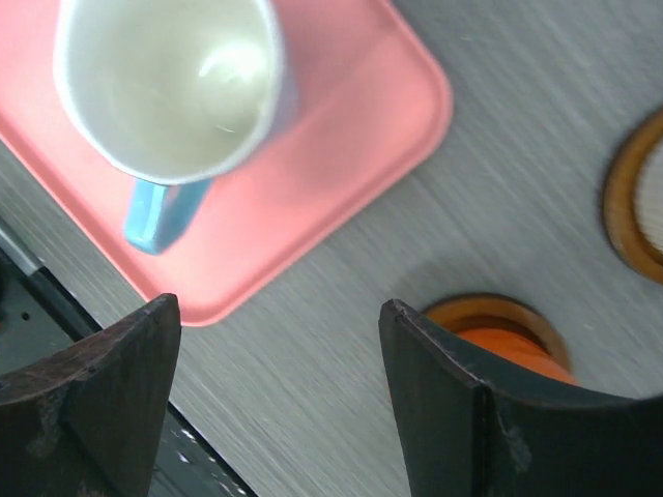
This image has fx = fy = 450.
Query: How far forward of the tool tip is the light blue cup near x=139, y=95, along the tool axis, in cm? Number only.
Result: 9.1
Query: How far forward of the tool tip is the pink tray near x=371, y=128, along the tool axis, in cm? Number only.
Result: 13.7
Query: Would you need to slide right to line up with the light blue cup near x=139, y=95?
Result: No
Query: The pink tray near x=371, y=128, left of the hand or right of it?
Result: right
